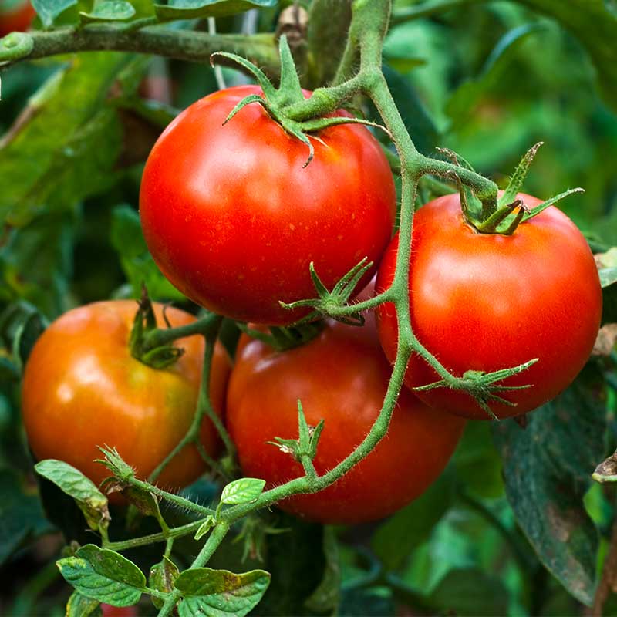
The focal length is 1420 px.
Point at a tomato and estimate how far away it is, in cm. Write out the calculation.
Position in the image: (262, 208)
Opposite edges: (139, 201), (394, 215)
Apparent size = sqrt((394 - 139)^2 + (215 - 201)^2) = 255 px
True size ≈ 7.2 cm
Distance = focal length * true size / apparent size = 1420 * 7.2 / 255 = 40.1 cm
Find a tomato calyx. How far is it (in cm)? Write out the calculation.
Position in the image: (287, 99)
Opposite edges: (217, 52), (387, 132)
Apparent size = sqrt((387 - 217)^2 + (132 - 52)^2) = 188 px
True size ≈ 5.3 cm
Distance = focal length * true size / apparent size = 1420 * 5.3 / 188 = 40.0 cm
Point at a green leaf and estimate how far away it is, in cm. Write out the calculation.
Position in the image: (558, 479)
Opposite edges: (558, 398), (572, 595)
Apparent size = sqrt((572 - 558)^2 + (595 - 398)^2) = 197 px
True size ≈ 6.9 cm
Distance = focal length * true size / apparent size = 1420 * 6.9 / 197 = 49.7 cm
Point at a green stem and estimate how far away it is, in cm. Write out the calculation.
Position in the image: (154, 537)
Opposite edges: (103, 547), (200, 525)
Apparent size = sqrt((200 - 103)^2 + (547 - 525)^2) = 99 px
True size ≈ 2.7 cm
Distance = focal length * true size / apparent size = 1420 * 2.7 / 99 = 38.7 cm
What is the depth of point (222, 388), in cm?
49.4
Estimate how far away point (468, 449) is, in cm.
65.6
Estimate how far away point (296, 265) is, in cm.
40.2
